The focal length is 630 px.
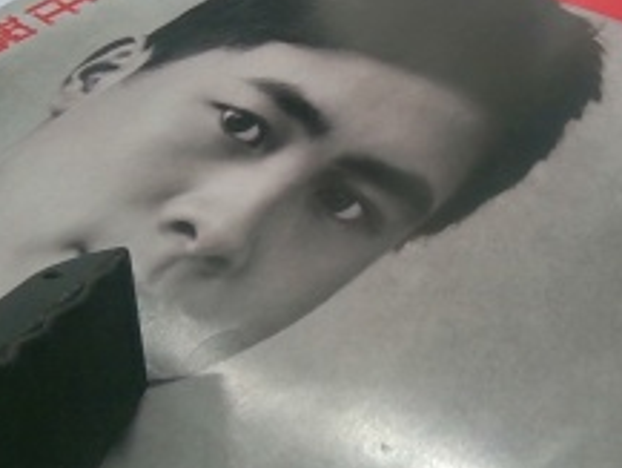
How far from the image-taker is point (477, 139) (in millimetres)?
113

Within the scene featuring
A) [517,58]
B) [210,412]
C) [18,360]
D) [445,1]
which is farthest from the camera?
[445,1]

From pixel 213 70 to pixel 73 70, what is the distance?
1.72 inches

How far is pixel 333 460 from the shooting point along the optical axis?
0.079 metres

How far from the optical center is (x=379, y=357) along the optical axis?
87mm

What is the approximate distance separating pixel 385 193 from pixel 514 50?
0.055 m

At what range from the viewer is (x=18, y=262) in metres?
0.115

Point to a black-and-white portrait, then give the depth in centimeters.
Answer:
(385, 165), 11.3 centimeters

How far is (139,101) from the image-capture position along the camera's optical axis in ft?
0.500

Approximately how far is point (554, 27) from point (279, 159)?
7.2 cm

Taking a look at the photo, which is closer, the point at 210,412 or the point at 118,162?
the point at 210,412

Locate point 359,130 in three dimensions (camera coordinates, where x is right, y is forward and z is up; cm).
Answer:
(1.0, 12.4, 2.0)

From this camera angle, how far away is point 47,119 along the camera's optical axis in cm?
15.8

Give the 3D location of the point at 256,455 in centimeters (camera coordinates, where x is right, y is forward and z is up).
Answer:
(-0.7, 8.1, -2.8)

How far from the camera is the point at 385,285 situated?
0.308 feet

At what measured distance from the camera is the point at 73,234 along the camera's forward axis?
11.8cm

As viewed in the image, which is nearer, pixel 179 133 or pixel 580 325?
pixel 580 325
